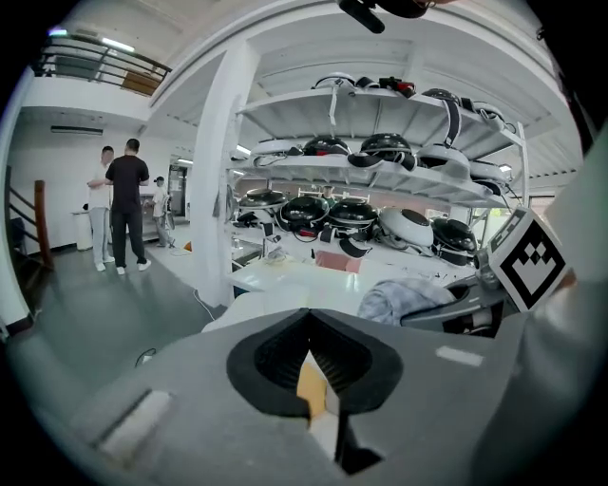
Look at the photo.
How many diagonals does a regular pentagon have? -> A regular pentagon has five diagonals.
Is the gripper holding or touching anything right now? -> It doesn't clearly appear to be holding anything.
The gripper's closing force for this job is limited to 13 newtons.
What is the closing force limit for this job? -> 13 newtons
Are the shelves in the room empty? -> No, they hold many items.
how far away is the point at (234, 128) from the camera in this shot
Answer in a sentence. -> Relative to the camera, the point at (234, 128) sits at a depth of 802 millimetres.
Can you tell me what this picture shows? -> A fisheye view of an indoor space with a white shelving rack full of rounded black and white devices, a few people standing to the left, and a grey device with a black-and-white marker in the foreground.
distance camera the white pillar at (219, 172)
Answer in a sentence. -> The white pillar at (219, 172) appears at a camera distance of 850 millimetres.
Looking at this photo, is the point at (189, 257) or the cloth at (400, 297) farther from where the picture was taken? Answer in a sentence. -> Seen from the camera, of the point at (189, 257) and the cloth at (400, 297) the further one is the point at (189, 257).
